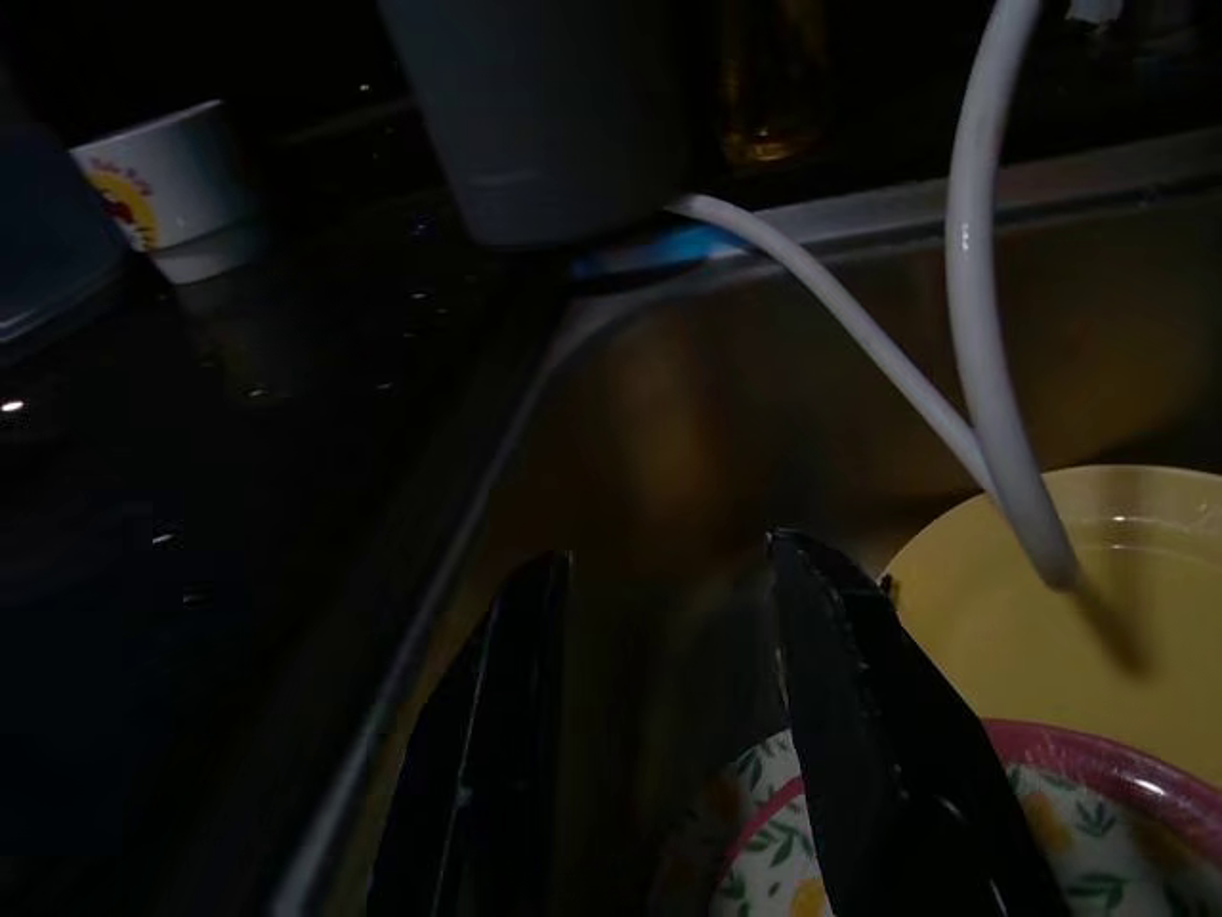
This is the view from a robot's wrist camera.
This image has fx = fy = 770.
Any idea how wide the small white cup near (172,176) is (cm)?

7.5 centimeters

